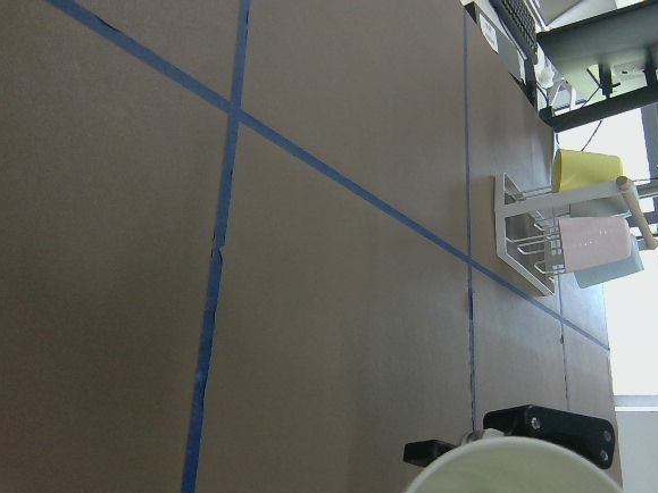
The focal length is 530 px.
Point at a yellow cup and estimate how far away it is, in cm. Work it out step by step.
Location: (577, 169)
Endpoints: (588, 152), (588, 185)
Size in pixels = 185 - 152 = 33 px
Actual size ~ 4.7 cm
Distance = focal length * actual size / size in pixels = 530 * 4.7 / 33 = 75.5 cm
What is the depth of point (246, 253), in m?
0.36
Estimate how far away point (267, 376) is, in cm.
36.3
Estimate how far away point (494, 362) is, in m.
0.69
